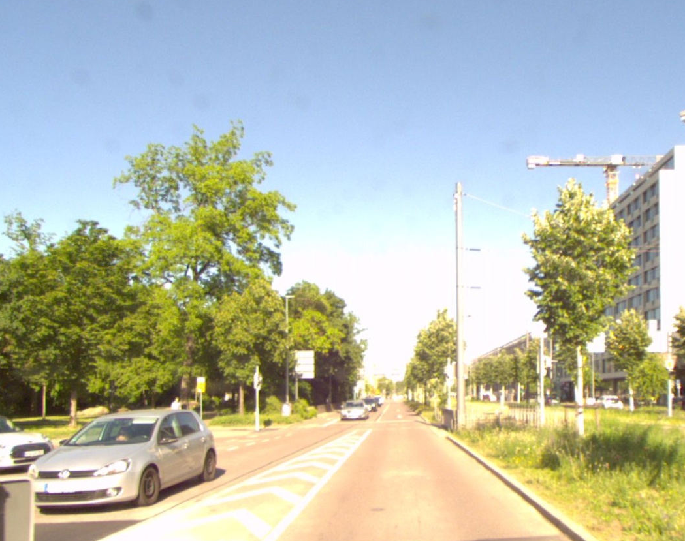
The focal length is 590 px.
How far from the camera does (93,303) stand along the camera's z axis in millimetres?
33454

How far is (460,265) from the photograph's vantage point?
23512mm

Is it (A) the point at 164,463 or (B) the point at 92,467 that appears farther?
(A) the point at 164,463

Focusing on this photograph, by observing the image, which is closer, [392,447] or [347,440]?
[392,447]

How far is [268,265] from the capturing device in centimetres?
4881

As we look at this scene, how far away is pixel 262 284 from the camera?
38.2 meters

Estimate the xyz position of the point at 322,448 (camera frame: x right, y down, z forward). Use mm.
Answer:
(-640, 5757, 18828)

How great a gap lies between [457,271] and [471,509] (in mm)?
16362

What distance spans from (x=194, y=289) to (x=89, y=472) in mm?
32428

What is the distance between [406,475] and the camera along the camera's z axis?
11.6 metres

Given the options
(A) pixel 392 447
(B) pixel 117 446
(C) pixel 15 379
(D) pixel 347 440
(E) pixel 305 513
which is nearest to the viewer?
(E) pixel 305 513

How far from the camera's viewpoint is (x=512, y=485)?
8.93m

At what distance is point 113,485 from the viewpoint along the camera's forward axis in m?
8.37

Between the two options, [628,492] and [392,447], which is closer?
[628,492]

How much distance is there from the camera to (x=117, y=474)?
28.3ft

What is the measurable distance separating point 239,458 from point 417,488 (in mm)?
8156

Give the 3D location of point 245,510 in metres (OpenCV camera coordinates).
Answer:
(-1.47, 3.65, 8.75)

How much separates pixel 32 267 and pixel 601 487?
32728 mm

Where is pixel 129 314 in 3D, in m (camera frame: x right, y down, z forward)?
(-12.16, 2.74, 36.10)

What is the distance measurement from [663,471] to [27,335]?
32.9 metres

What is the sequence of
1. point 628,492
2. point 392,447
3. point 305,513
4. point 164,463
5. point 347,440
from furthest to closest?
1. point 347,440
2. point 392,447
3. point 164,463
4. point 305,513
5. point 628,492

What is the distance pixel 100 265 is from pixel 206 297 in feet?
29.3

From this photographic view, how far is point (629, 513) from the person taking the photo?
21.2 ft
